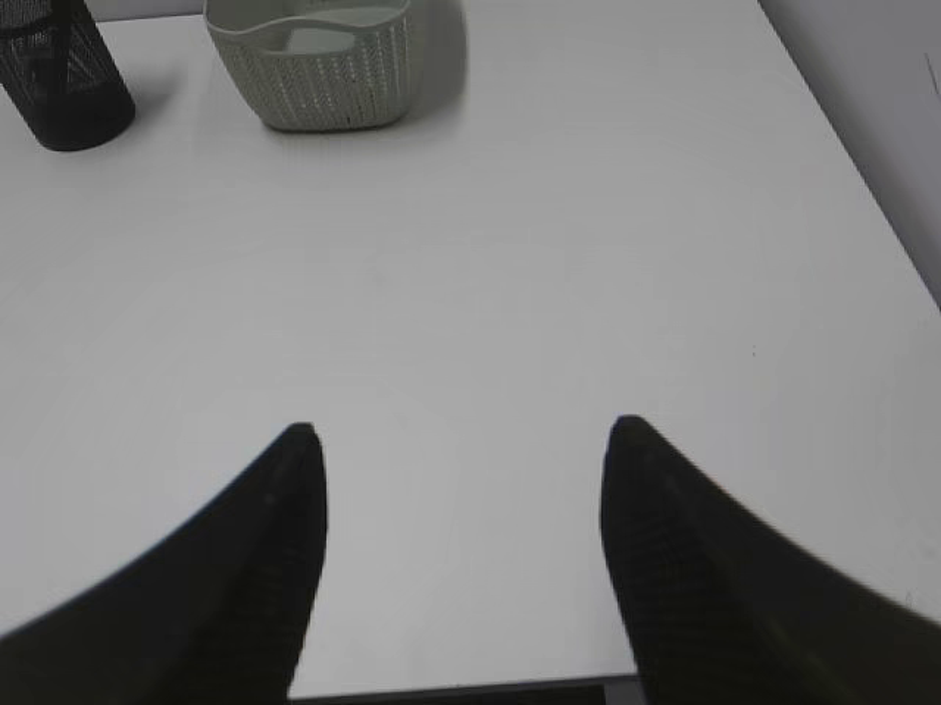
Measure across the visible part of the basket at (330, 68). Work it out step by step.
True size ~ 13.4 cm
Edges: (225, 66), (421, 66)
Apparent size = 421 - 225 = 196 px
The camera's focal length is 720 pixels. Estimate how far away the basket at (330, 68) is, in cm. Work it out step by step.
Distance from the camera = focal length * true size / apparent size = 720 * 13.4 / 196 = 49.2 cm
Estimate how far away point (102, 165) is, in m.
0.535
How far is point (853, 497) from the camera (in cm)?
34.7
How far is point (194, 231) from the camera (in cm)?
48.6
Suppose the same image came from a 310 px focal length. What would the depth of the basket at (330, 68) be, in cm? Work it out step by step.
Distance from the camera = focal length * true size / apparent size = 310 * 13.4 / 196 = 21.2 cm
